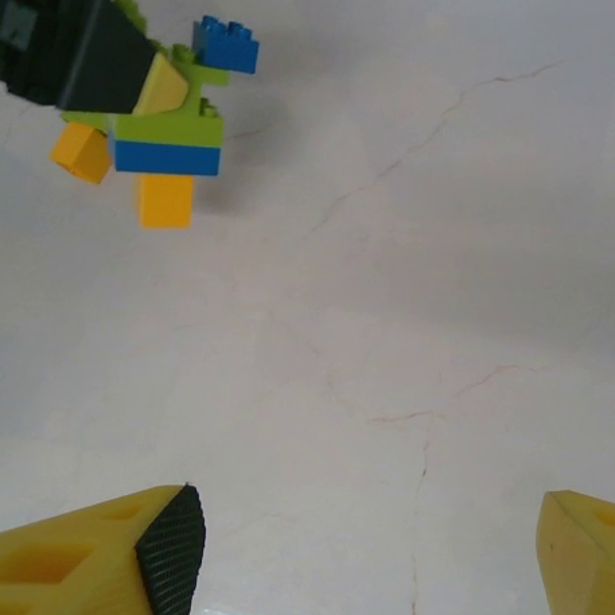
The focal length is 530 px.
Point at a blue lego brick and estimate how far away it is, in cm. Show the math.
Pixel: (224, 46)
Edge pixels: (193, 39), (258, 49)
Size in pixels = √((258 - 193)² + (49 - 39)²) = 66 px
Physical size ≈ 3.8 cm
Depth = focal length × physical size / size in pixels = 530 × 3.8 / 66 = 30.5 cm
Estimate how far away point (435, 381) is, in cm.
32.5
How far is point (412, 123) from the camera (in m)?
0.386
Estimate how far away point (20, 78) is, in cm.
25.1
